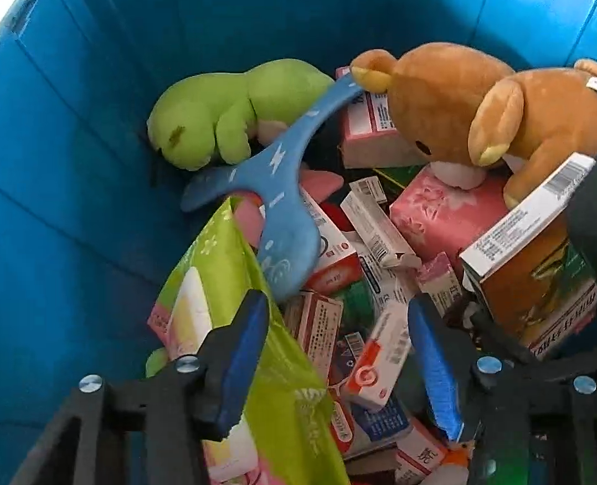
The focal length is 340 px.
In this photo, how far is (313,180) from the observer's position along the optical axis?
313mm

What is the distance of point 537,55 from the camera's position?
0.18m

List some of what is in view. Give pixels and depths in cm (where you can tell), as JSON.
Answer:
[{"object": "green wipes pack", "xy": [276, 370]}, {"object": "blue container", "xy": [60, 170], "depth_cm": 17.9}]

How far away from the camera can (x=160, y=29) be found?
27.6 centimetres

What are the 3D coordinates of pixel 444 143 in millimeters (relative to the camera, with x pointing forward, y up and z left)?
(198, 63, -94)

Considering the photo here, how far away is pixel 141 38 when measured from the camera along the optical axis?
0.28m

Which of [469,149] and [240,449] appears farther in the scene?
[469,149]

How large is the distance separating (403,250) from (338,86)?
166mm

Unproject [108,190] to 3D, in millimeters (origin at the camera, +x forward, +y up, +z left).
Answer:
(237, 37, 151)

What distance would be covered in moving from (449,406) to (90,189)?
0.809 feet

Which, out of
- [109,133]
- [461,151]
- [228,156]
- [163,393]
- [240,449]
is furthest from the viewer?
[228,156]

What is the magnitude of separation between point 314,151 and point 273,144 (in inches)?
2.16

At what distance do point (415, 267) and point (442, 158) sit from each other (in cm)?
8.0

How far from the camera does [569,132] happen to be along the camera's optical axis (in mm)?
128

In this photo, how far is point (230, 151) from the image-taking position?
0.31 m

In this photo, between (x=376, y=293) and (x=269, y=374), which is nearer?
(x=269, y=374)

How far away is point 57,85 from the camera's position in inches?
7.36

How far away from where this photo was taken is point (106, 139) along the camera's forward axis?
9.82 inches
